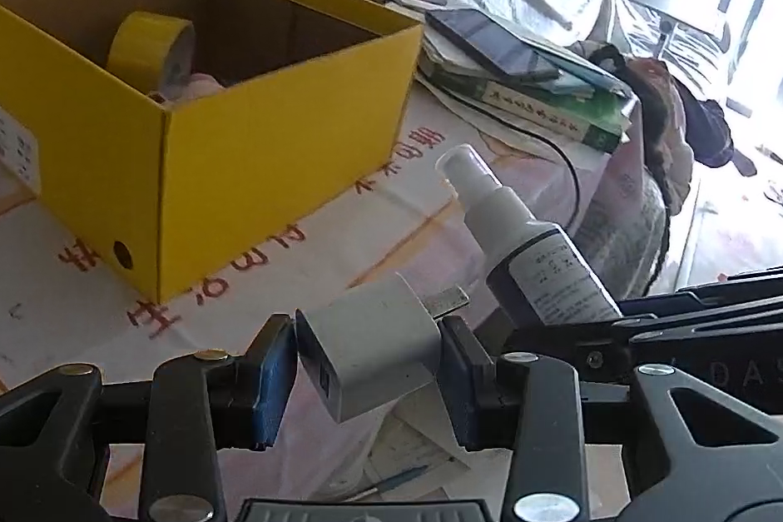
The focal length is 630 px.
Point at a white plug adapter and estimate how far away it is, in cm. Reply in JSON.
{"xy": [374, 350], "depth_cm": 13.4}
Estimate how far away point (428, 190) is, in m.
0.48
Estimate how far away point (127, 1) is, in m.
0.45
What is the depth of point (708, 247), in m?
2.03
